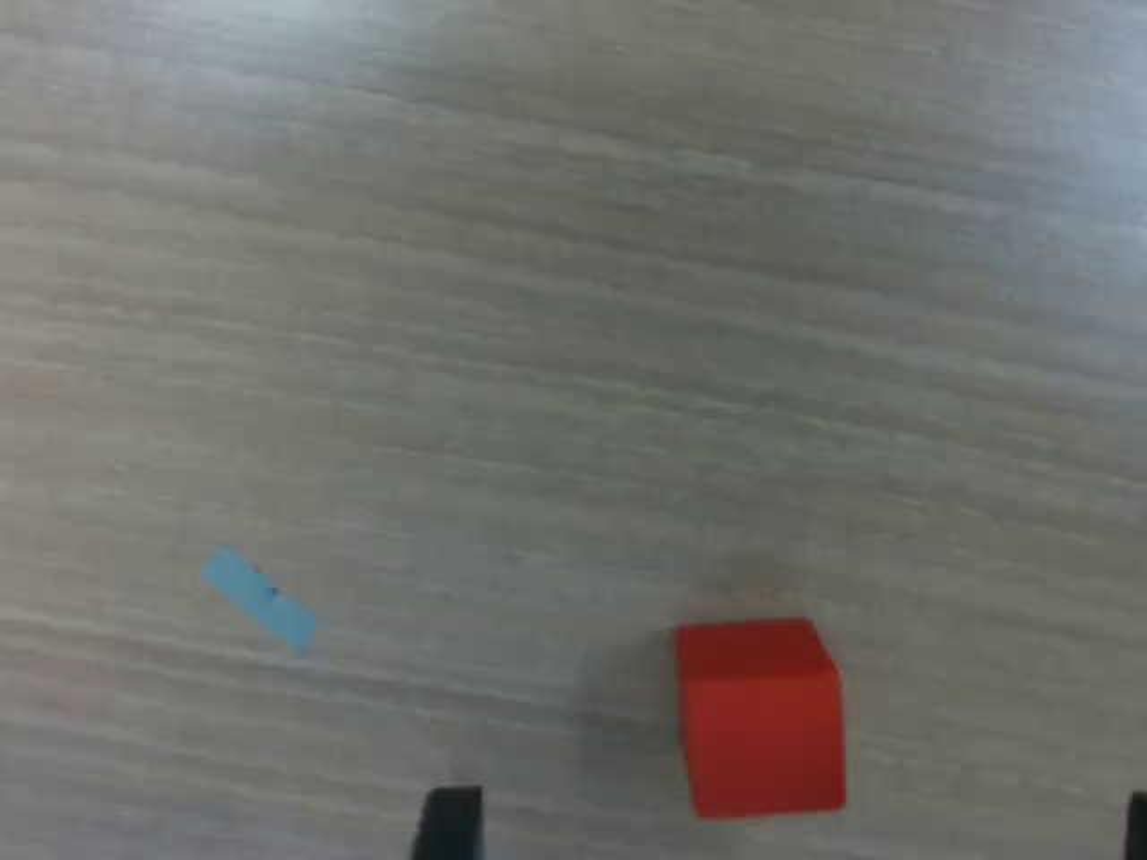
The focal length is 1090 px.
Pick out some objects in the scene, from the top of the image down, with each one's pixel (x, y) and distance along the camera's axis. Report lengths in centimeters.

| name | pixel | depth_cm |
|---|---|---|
| blue tape strip | [226, 570] | 20.3 |
| red cube | [762, 722] | 18.1 |

